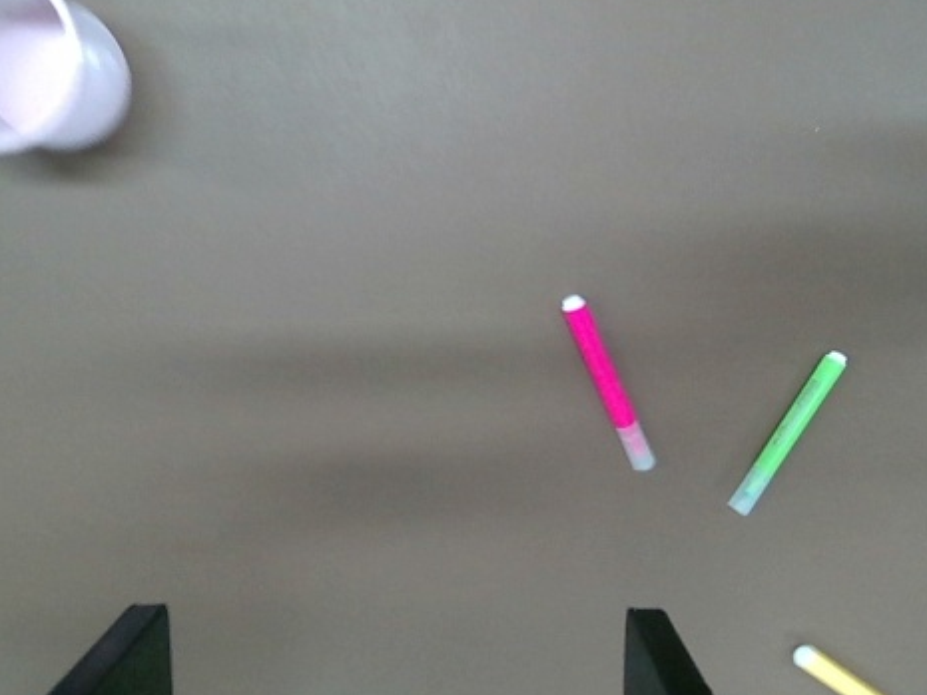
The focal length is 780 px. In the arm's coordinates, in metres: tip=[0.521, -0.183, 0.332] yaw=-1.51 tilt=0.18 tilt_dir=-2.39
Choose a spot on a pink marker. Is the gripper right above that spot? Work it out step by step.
Pink marker: pixel (577, 313)
Going straight down, the gripper lands at: (370, 314)
Error right in the image ≈ 0.127 m
Error up in the image ≈ -0.001 m
Image right, in the arm's axes = (cos(yaw), sin(yaw)) = (cos(-1.51), sin(-1.51)) = (0.061, -0.998)
Image up, in the arm's axes = (-sin(yaw), cos(yaw)) = (0.998, 0.061)
Move = error right × image right + error up × image up = 0.127 × (0.061, -0.998) + (-0.001) × (0.998, 0.061) = (0.007, -0.127) m
Goal = tip + move = (0.521, -0.183) + (0.007, -0.127) = (0.528, -0.310) m
Length of the move = √(0.007² + (-0.127)²) = 0.127 m
Lined up (within 0.02 m)? 0.127 ≥ 0.02, so no
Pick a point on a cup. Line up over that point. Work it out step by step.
Cup: pixel (0, 66)
Going straight down, the gripper lands at: (370, 314)
Error right in the image ≈ -0.197 m
Error up in the image ≈ 0.151 m
Image right, in the arm's axes = (cos(yaw), sin(yaw)) = (cos(-1.51), sin(-1.51)) = (0.061, -0.998)
Image up, in the arm's axes = (-sin(yaw), cos(yaw)) = (0.998, 0.061)
Move = error right × image right + error up × image up = -0.197 × (0.061, -0.998) + 0.151 × (0.998, 0.061) = (0.139, 0.206) m
Goal = tip + move = (0.521, -0.183) + (0.139, 0.206) = (0.660, 0.023) m
Length of the move = √(0.139² + 0.206²) = 0.249 m
Lined up to begin with (within 0.02 m)? 0.249 ≥ 0.02, so no
